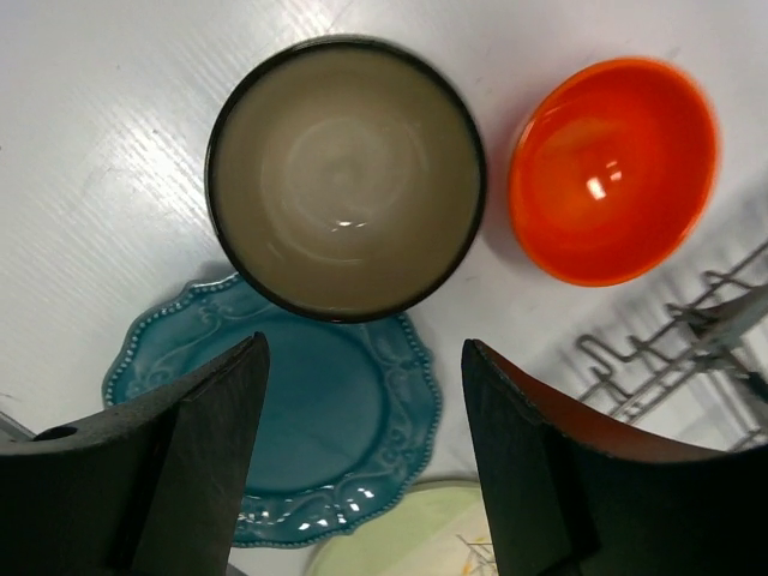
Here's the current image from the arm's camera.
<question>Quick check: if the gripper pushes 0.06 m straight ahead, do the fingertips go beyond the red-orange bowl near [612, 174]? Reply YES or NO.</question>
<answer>NO.</answer>
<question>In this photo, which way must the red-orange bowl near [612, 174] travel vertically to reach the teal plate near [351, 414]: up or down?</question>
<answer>Down.</answer>
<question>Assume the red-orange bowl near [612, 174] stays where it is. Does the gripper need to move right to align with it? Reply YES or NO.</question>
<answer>YES.</answer>
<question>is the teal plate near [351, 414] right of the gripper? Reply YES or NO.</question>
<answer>NO.</answer>
